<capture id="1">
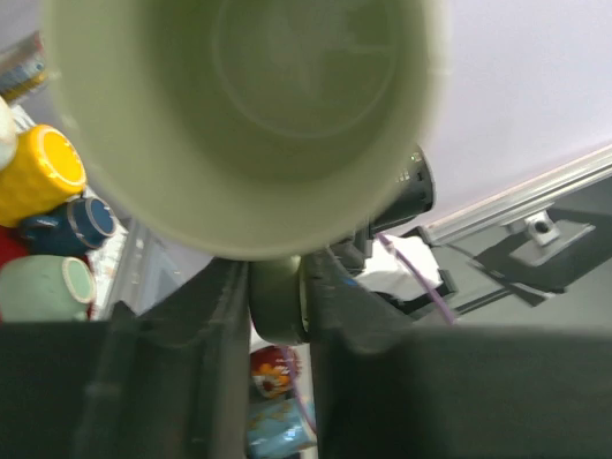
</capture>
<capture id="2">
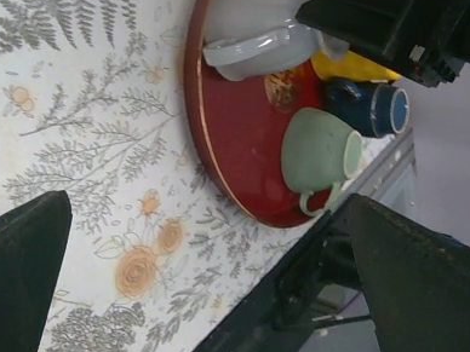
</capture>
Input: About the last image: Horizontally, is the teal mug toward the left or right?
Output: Right
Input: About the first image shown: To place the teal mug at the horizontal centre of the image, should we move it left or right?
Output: Right
